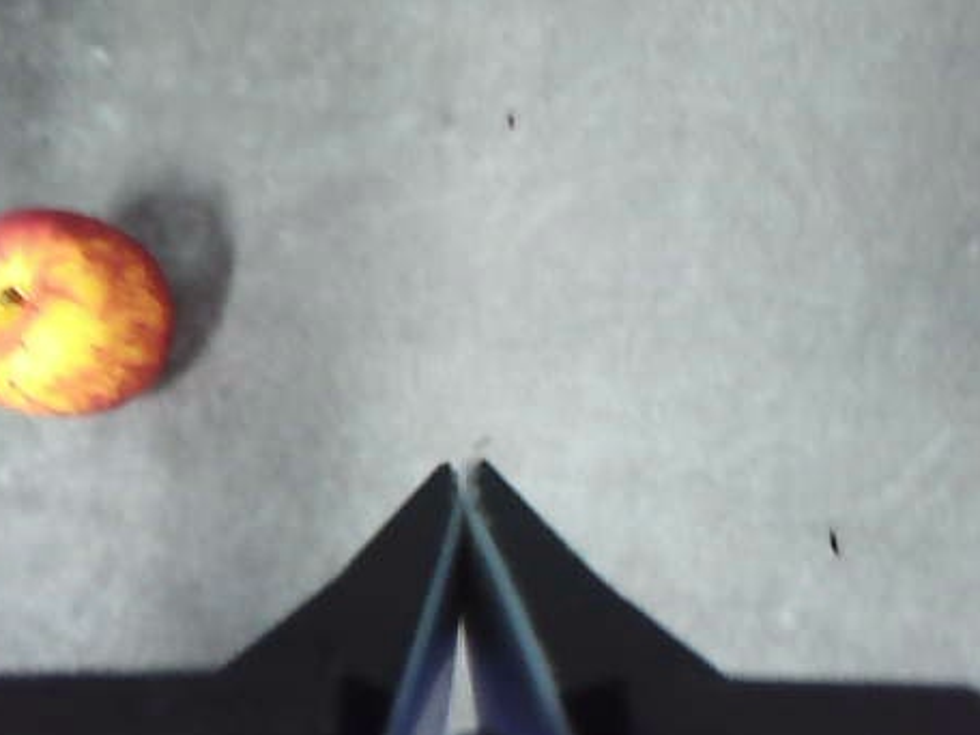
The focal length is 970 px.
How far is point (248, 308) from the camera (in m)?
0.360
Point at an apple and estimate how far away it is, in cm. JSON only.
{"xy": [56, 308], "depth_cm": 31.8}
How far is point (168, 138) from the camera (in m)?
0.390
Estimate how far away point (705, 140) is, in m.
0.297
